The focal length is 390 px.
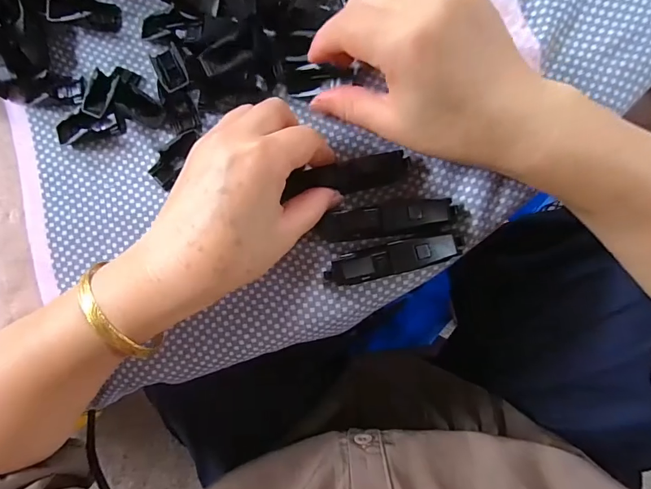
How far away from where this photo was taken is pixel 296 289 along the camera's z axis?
0.244 meters

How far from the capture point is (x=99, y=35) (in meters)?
0.254

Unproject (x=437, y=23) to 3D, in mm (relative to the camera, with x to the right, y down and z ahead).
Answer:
(48, -97, 184)

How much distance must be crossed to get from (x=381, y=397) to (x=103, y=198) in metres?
0.298

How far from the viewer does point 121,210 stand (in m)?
0.245

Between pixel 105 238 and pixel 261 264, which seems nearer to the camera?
pixel 261 264

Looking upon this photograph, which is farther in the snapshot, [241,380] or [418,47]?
[241,380]

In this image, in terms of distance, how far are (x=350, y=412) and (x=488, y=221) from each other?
23.7cm

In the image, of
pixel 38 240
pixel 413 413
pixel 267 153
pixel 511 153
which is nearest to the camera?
pixel 267 153

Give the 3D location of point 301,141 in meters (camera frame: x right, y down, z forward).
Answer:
(-0.013, -0.051, 0.199)

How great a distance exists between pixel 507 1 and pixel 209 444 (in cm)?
41.1

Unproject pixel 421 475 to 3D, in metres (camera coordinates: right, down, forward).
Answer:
(0.059, 0.144, 0.250)

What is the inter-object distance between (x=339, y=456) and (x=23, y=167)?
28.7 cm

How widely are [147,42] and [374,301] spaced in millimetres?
224

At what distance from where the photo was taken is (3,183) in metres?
0.242

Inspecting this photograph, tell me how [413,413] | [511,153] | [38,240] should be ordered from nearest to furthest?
[511,153] → [38,240] → [413,413]

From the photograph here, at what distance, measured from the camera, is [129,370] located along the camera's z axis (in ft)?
0.784

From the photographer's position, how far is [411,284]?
0.820ft

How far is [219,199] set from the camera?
0.177 metres

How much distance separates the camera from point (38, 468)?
8.33 inches

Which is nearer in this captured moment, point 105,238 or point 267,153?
point 267,153

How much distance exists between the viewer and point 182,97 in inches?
9.63

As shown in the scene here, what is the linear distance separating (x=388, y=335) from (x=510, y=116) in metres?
0.767
